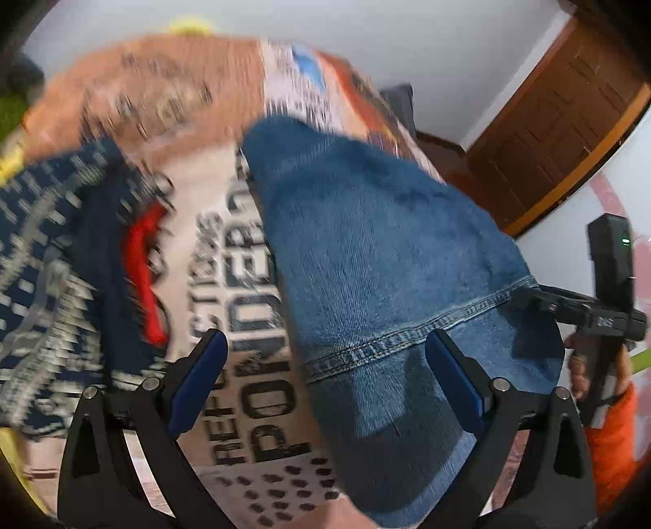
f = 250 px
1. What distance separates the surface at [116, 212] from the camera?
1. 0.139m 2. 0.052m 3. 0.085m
1. 0.139m
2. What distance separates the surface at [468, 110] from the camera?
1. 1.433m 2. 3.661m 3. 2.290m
1. 1.433m
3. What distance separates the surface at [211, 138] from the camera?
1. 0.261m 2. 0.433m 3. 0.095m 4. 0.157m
1. 0.261m
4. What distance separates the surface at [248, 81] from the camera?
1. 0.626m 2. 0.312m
2. 0.312m
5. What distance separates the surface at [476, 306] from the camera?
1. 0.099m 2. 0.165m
2. 0.165m
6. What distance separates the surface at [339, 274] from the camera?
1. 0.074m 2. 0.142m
2. 0.142m
